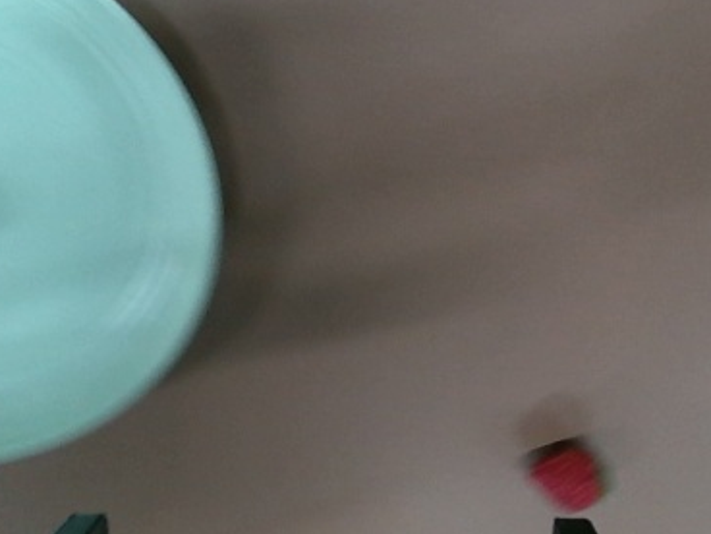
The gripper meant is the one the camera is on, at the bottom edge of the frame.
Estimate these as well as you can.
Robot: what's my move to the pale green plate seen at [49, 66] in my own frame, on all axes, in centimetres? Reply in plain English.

That's 9.9 cm to the left, 11.4 cm up and 9.2 cm forward.

